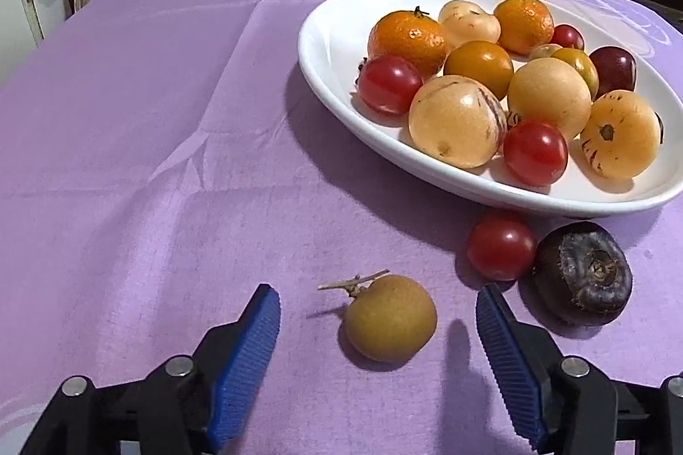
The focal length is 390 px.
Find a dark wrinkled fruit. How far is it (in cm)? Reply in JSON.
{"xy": [585, 273], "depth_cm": 12.9}
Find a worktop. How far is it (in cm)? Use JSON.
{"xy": [96, 173], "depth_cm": 17.0}
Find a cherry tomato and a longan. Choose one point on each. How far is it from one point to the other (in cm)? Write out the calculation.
Cherry tomato: pixel (500, 245), depth: about 13.6 cm
Longan: pixel (390, 317), depth: about 11.4 cm
Difference in the image plane: about 4.5 cm
Depth difference = 13.6 - 11.4 = 2.2 cm
Distance = sqrt(difference in the image plane^2 + depth difference^2) = sqrt(4.5^2 + 2.2^2) = 5.0 cm
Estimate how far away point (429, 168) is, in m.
0.139
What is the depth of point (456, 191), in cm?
15.4
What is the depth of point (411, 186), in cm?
18.1
